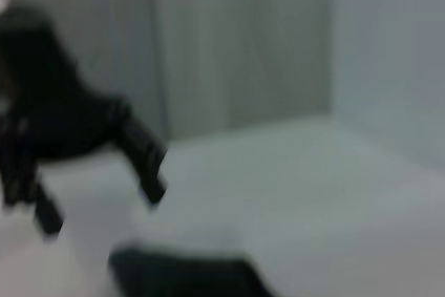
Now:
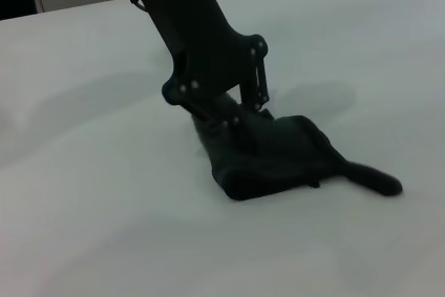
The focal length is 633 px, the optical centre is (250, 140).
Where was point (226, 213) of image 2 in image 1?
out of view
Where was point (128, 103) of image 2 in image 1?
[46, 266]
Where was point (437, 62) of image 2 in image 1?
[361, 207]
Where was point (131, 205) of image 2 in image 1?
out of view
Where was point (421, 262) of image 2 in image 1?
out of view
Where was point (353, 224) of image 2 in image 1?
out of view
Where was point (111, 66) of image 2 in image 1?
[27, 231]
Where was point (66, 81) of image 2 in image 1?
out of view
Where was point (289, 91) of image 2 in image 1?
[219, 242]
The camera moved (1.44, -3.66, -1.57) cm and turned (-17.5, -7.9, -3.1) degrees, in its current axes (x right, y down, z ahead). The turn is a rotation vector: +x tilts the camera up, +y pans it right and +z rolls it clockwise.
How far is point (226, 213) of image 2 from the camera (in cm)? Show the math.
Same point in image 1: out of view, so can't triangulate
Estimated depth: about 43.8 cm
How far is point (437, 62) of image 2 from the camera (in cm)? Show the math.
Same point in image 1: (361, 207)
Lens distortion: small
Corrected for the turn = (361, 207) rotated by (17.5, 7.9, 3.1) degrees = (458, 19)
Shift in y = 19 - 62 = -43 px
Pixels from centre = 19 - 140 = -121 px
Depth = (focal length * move down - pixels from centre * move ahead) / shift = (633 * (-3.66) - (-121) * (-1.57)) / (-43) = (-2316.78 - 189.97) / (-43) = -2506.75 / (-43) = 58.3 cm
